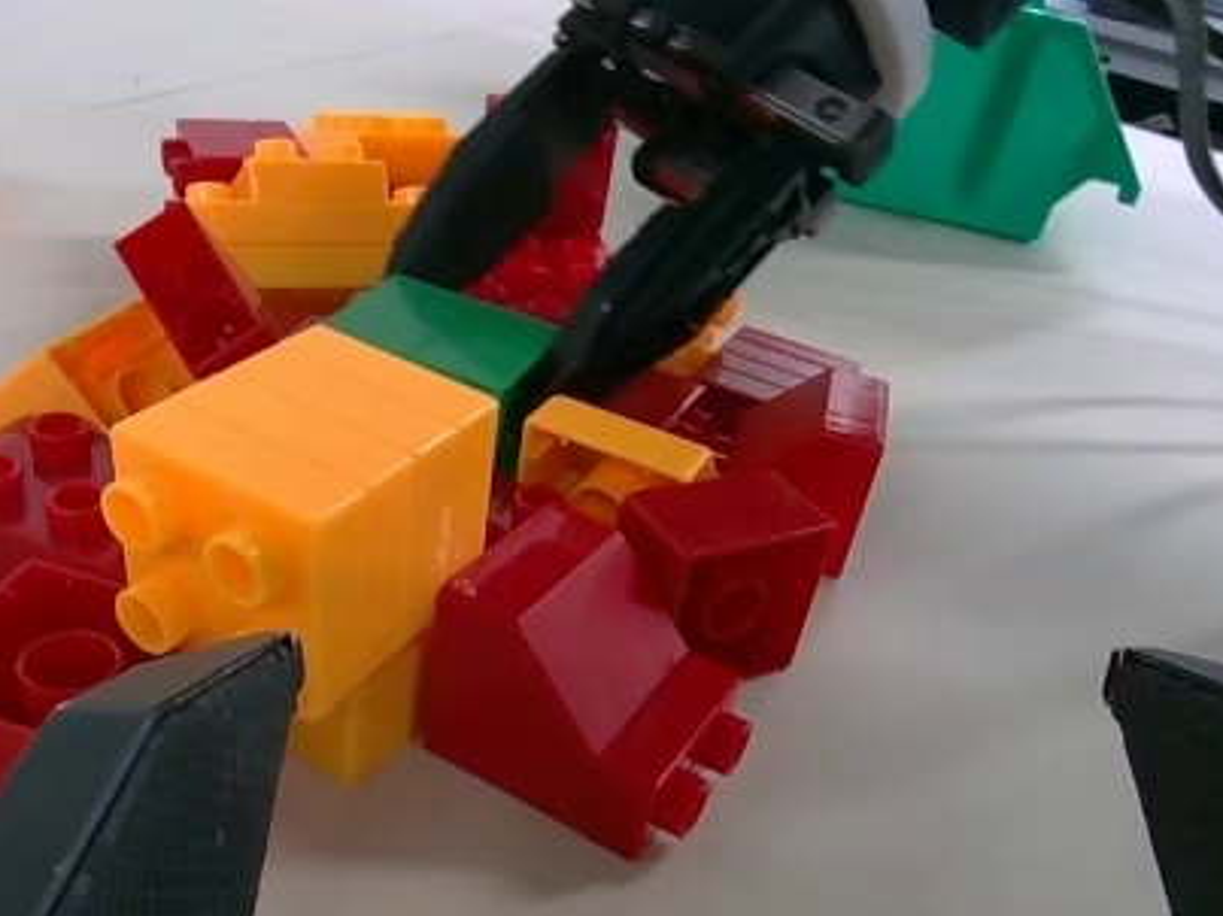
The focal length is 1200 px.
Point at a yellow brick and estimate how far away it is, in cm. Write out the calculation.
Pixel: (283, 495)
Endpoints: (112, 432), (445, 579)
Span in the image = √((445 - 112)² + (579 - 432)²) = 364 px
Actual span ≈ 4.7 cm
Distance from the camera = focal length · actual span / span in the image = 1200 · 4.7 / 364 = 15.5 cm
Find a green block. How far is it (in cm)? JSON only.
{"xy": [1012, 125], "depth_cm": 43.2}
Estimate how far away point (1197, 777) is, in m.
0.09
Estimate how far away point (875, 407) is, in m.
0.25
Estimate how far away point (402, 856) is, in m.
0.17
